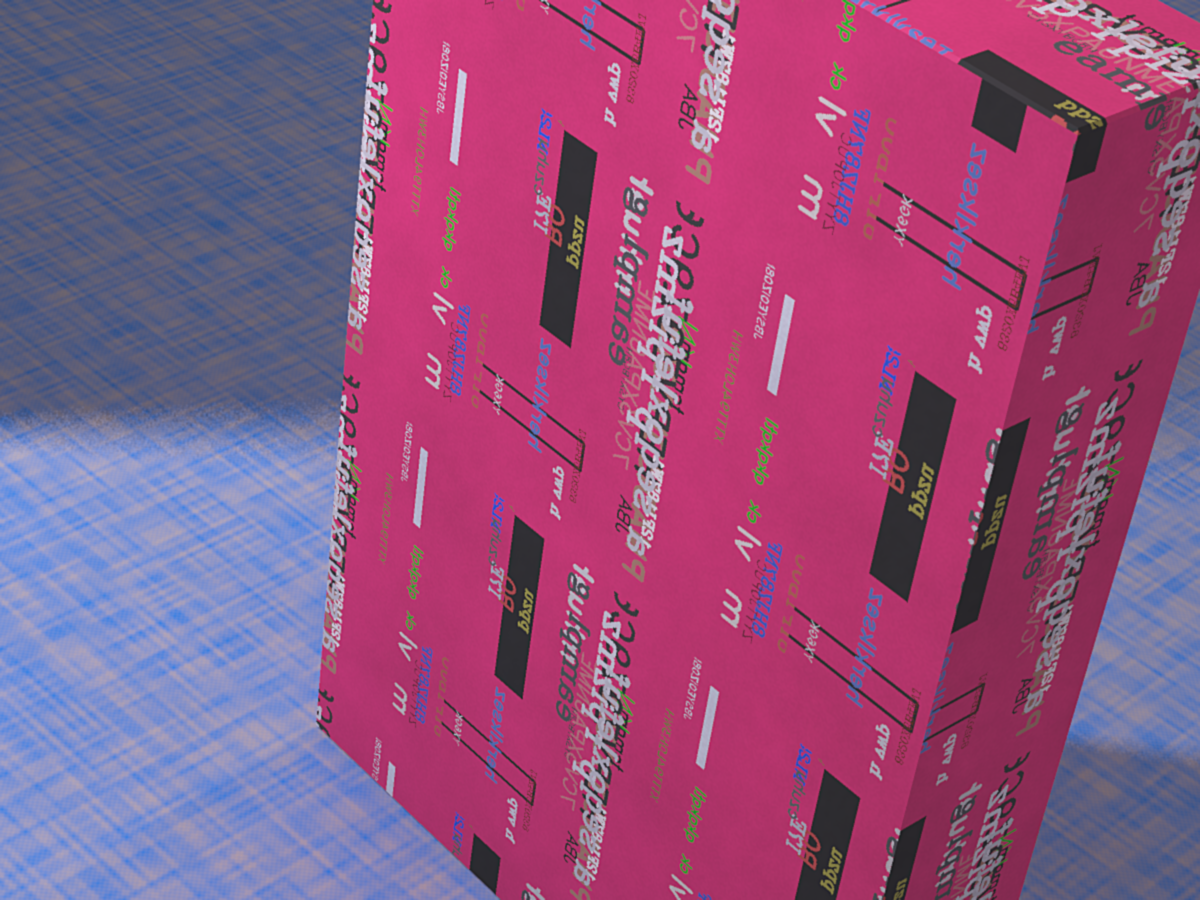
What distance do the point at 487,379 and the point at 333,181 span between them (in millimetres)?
359

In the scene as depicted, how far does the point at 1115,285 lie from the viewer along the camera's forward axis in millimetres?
510

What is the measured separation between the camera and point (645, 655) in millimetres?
619

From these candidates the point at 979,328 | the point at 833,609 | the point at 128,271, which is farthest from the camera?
the point at 128,271

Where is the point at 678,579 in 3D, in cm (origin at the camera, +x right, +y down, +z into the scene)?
(1.7, 2.8, 60.1)

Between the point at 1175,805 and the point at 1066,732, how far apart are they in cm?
17.6

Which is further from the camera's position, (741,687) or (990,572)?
(741,687)

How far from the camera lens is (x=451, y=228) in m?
0.623

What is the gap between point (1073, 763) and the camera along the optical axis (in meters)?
0.772

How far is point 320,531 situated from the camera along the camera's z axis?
32.10 inches

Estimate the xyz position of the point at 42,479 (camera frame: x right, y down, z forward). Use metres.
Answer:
(-0.166, 0.009, 0.819)

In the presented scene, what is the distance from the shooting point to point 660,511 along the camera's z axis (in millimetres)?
598

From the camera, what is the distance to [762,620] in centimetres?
58.3

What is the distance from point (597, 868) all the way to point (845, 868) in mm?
92

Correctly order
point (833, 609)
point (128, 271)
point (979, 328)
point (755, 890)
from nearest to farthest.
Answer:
point (979, 328)
point (833, 609)
point (755, 890)
point (128, 271)

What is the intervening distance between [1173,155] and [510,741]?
9.81 inches

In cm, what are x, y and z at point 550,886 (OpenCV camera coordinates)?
(-1.2, 10.8, 68.2)

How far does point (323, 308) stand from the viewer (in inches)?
35.83

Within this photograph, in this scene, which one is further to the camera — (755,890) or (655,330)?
(755,890)

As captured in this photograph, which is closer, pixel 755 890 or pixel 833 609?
pixel 833 609

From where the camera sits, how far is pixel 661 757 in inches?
24.71

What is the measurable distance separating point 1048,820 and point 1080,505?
225 mm

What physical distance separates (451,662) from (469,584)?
1.08 inches
